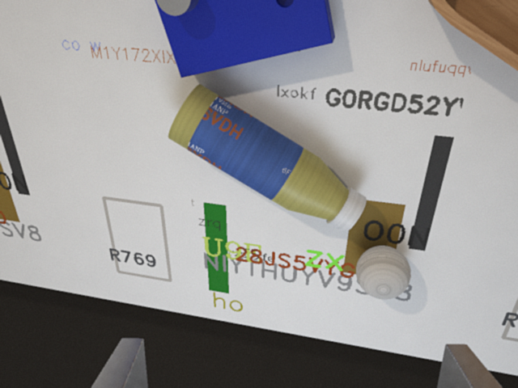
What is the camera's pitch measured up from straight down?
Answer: 33°
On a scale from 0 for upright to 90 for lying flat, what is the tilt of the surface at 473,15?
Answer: 90°
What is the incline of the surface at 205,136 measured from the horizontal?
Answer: 10°
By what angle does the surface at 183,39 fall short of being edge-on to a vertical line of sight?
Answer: 90°
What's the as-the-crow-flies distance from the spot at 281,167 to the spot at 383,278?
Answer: 4 inches
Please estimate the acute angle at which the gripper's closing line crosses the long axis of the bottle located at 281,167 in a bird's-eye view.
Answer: 28°
